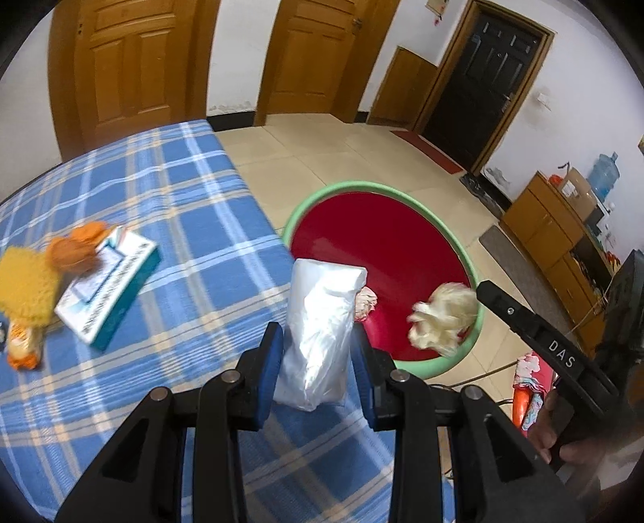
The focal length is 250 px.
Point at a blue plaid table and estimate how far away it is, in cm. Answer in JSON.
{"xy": [160, 181], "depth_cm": 21.0}
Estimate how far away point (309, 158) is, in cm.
138.7
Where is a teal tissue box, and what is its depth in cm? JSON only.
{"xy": [108, 290], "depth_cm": 11.9}
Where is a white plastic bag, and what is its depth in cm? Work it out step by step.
Position in the image: (326, 290)
Endpoints: (286, 332), (350, 342)
Apparent size = sqrt((350 - 286)^2 + (342 - 332)^2) = 65 px
Actual size: about 2.7 cm
Depth = focal length * actual size / apparent size = 250 * 2.7 / 65 = 10.4 cm
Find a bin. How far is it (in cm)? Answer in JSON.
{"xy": [322, 193], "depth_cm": 28.1}
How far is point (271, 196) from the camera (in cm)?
110.3
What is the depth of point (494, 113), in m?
1.62
